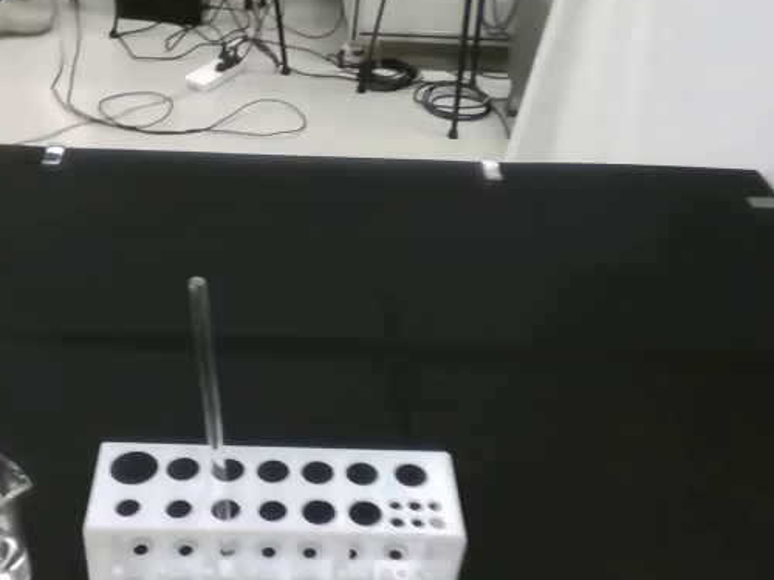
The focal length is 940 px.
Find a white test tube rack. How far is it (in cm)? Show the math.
Pixel: (273, 562)
Edges: (84, 523), (465, 530)
Apparent size = √((465 - 84)² + (530 - 523)²) = 381 px
Actual size ≈ 22.7 cm
Distance = focal length · actual size / apparent size = 940 · 22.7 / 381 = 56.0 cm
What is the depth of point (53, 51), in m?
3.02
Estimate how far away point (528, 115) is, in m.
1.91
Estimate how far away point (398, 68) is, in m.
3.05
